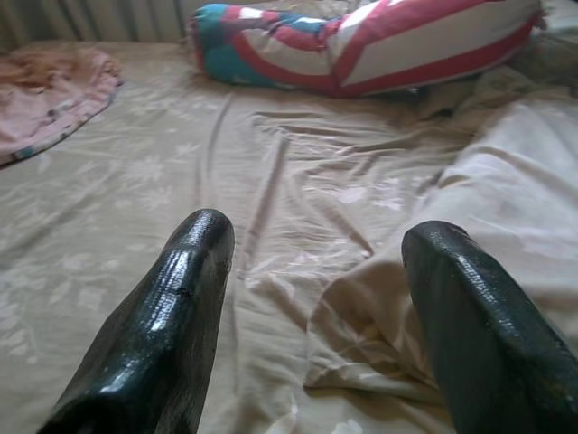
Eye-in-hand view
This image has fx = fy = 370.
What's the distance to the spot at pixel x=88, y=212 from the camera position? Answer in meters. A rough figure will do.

About 0.58 meters.

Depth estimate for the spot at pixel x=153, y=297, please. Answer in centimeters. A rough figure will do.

About 6 centimeters.

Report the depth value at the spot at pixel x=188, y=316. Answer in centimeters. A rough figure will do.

About 6 centimeters.

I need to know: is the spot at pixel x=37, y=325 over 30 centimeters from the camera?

Yes.

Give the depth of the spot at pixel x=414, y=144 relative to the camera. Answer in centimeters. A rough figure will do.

About 75 centimeters.

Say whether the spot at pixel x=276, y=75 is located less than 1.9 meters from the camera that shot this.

Yes.

